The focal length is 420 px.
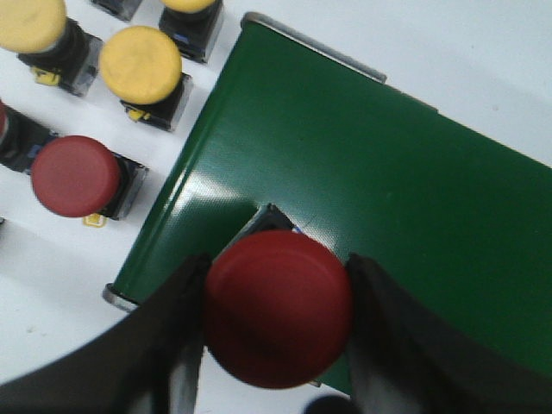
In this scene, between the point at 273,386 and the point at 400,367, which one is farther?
the point at 273,386

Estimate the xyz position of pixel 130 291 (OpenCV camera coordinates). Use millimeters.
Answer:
(-69, 48, 200)

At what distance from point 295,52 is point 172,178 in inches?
3.55

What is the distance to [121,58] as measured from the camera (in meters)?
0.203

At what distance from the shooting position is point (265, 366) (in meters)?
0.104

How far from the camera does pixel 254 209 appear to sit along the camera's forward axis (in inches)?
8.37

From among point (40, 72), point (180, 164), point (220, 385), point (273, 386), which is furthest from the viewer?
point (220, 385)

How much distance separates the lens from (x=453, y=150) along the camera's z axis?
0.741 feet

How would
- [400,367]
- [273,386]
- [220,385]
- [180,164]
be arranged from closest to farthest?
1. [400,367]
2. [273,386]
3. [180,164]
4. [220,385]

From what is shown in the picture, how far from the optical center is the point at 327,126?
0.220 metres

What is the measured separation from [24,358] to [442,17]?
1.160 feet

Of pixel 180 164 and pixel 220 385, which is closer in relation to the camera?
pixel 180 164

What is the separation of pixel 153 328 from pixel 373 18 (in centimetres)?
27.5

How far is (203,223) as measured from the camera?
209mm

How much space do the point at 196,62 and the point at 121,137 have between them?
0.228ft

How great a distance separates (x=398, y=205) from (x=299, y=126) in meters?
0.067

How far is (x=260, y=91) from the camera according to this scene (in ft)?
0.712

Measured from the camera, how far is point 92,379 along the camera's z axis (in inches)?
2.44

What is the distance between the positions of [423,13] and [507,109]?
0.091 m

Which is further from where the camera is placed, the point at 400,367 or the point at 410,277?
the point at 410,277

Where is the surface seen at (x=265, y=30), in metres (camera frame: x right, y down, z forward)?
(-0.006, -0.080, 0.217)

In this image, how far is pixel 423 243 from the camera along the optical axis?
22.2cm

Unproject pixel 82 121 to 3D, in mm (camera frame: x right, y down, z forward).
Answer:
(-124, -43, 272)
